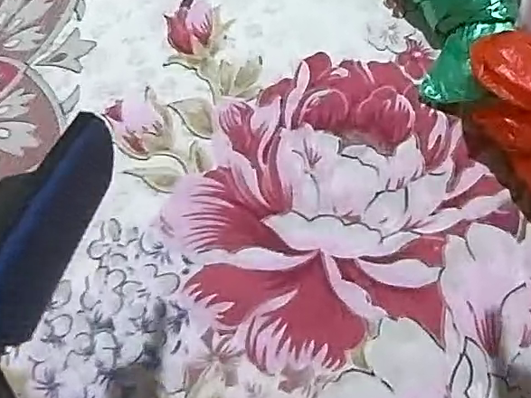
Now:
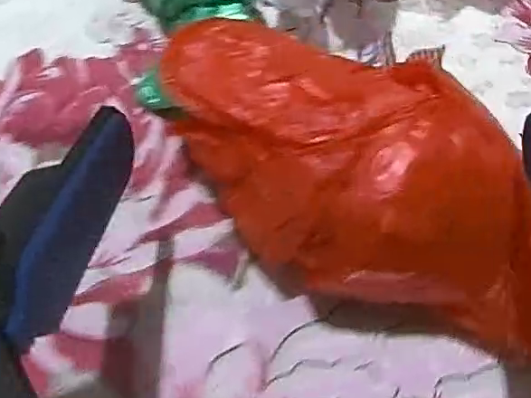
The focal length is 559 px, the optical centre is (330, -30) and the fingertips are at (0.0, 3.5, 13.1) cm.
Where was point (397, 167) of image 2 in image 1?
out of view
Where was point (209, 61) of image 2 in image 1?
[520, 61]
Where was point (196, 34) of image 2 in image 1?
[501, 42]
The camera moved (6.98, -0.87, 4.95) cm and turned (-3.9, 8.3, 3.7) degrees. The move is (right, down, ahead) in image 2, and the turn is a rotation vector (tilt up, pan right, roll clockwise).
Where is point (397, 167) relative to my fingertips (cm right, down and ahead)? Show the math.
Same point in image 1: out of view, so can't triangulate
Depth ≈ 11.7 cm
Right of the camera ≈ 1.5 cm
Down from the camera ≈ 4.3 cm
Offset = (right, down, depth) - fingertips = (1.5, 4.3, 11.7) - (0.0, 3.5, 13.1) = (1.5, 0.8, -1.4) cm
Would closing now pinch that exact spot? yes
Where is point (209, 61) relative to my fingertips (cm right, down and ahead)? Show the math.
Same point in image 1: (520, 61)
Lens distortion: small
Without the rotation = (520, 61) rotated by (3.9, -8.3, -3.7) degrees = (436, 10)
Shift in x = 436 - 209 = 227 px
Pixels from centre = 436 - 330 = 106 px
Depth = (focal length · move right - pixels from centre · move ahead) / shift = (559 · 6.98 - 106 · 4.95) / 227 = (3901.82 - 524.7) / 227 = 3377.12 / 227 = 14.9 cm
Right of the camera = (x - centre x) · depth / focal length = (209 - 330) · 14.9 / 559 = -3.2 cm
Down from the camera = (y - centre y) · depth / focal length = (61 - (-30)) · 14.9 / 559 = 2.4 cm
Offset = (right, down, depth) - fingertips = (-3.2, 2.4, 14.9) - (0.0, 3.5, 13.1) = (-3.2, -1.1, 1.8) cm
Would closing now pinch that exact spot? no
